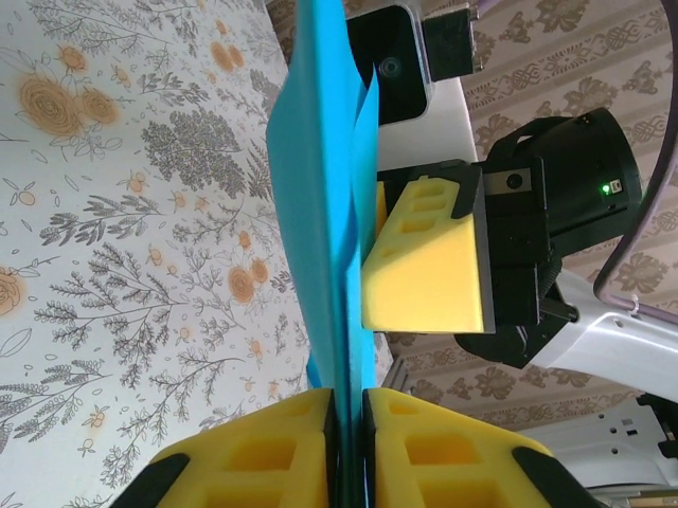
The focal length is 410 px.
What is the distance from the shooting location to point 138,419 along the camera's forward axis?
28.5 centimetres

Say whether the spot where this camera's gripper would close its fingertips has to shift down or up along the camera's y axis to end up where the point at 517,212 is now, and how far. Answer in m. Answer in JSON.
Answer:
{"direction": "up", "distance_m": 0.051}

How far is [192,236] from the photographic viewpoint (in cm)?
38.7

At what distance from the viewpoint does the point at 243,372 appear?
0.40m

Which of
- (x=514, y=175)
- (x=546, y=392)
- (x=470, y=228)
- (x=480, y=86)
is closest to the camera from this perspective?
(x=470, y=228)

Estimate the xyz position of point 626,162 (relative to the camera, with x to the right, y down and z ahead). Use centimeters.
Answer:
(14.0, -4.5, 20.1)

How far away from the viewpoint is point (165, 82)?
415mm

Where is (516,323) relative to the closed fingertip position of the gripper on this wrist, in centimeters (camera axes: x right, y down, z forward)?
(6.7, -0.7, 6.9)

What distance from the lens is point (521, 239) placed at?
160 millimetres

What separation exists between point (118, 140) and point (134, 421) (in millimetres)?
222

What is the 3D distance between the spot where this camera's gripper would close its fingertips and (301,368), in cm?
40.8

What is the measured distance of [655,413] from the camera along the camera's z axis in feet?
1.17

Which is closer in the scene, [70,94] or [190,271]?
[70,94]

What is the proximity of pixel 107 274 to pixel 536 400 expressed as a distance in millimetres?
708

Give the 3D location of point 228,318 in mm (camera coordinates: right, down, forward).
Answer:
(-110, 61, 399)

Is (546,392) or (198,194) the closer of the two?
(198,194)

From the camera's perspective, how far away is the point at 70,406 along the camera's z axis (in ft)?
0.81

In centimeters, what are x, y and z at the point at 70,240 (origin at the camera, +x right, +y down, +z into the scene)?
(-18.5, -0.9, 27.8)

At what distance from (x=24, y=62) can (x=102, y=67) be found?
0.224 feet

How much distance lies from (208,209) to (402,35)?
0.32 metres

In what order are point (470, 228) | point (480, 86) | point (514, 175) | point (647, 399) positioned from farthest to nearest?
point (480, 86)
point (647, 399)
point (514, 175)
point (470, 228)

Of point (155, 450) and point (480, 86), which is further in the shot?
point (480, 86)

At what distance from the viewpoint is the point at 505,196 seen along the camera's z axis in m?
0.17

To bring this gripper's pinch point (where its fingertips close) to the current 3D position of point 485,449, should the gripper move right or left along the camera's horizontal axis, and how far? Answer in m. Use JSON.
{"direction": "right", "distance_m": 0.020}

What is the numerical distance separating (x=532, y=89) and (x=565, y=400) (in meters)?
0.51

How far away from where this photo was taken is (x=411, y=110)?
0.16 metres

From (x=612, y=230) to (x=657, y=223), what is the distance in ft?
1.48
